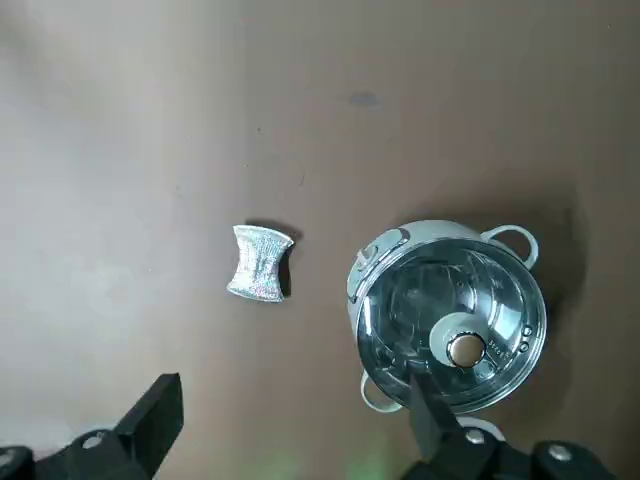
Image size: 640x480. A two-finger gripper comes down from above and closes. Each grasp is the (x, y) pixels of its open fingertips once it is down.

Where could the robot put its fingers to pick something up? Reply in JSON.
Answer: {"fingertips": [[234, 258], [286, 267]]}

